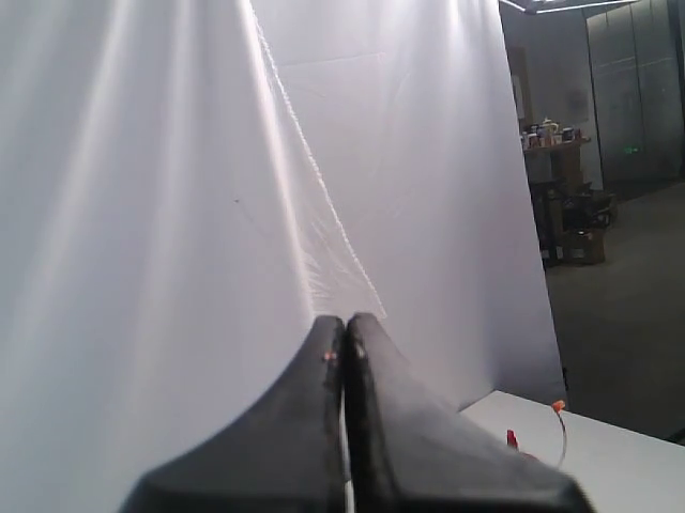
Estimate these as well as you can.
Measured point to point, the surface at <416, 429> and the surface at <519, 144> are 1023 millimetres apart.
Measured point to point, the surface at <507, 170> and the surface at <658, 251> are 3073 millimetres apart.
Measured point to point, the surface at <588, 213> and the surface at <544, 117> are 730 millimetres apart.
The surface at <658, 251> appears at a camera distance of 3496 millimetres.
